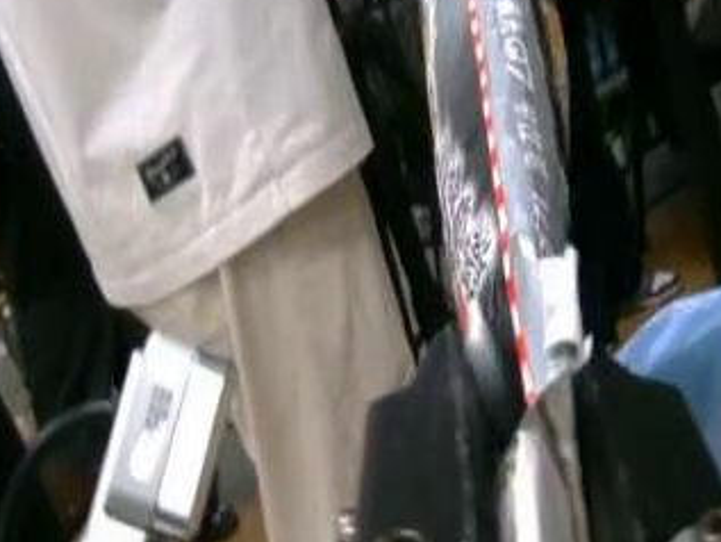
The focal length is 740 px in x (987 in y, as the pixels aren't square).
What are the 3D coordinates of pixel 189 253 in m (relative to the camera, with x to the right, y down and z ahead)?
(-0.153, -0.011, 0.694)

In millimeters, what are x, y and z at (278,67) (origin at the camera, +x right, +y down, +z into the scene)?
(-70, -135, 682)

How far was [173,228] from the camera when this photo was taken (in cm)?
69.1

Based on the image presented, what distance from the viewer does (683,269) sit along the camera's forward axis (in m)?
2.02

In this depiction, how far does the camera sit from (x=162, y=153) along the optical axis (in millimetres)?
684

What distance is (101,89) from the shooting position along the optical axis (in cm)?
69.3

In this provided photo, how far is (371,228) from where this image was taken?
2.495 ft

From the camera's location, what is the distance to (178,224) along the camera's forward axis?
0.69m

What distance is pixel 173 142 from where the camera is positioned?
2.238 ft

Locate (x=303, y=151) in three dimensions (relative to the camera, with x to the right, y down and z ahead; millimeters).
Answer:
(-49, -81, 689)

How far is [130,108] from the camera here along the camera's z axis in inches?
27.16

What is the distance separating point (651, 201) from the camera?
7.603ft
